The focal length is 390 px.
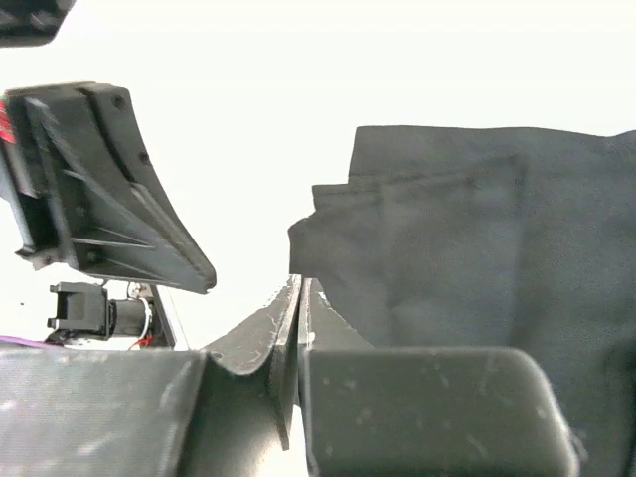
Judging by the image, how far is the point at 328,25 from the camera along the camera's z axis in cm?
42.7

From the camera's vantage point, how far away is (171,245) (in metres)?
0.227

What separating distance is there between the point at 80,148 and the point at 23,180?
0.036m

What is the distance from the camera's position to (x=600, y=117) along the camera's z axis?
8.68 inches

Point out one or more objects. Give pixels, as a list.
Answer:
- clothing (476, 238)

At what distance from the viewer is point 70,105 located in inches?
8.10

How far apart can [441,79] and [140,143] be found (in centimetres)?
22.8

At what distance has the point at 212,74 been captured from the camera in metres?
0.621

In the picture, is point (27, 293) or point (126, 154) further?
point (27, 293)

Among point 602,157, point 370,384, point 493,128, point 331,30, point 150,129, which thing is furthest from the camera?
point 150,129

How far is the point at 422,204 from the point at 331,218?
0.098 metres

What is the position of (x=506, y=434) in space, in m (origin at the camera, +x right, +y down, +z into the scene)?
(0.015, 0.015, 0.031)

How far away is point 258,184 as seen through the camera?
478 millimetres

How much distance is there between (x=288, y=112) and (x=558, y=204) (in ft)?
1.041

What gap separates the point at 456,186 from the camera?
279 millimetres

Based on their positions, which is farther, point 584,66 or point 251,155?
point 251,155

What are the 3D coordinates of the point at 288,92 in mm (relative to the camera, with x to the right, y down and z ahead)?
(-35, -180, 461)

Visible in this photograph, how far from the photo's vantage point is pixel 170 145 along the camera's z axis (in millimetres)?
705
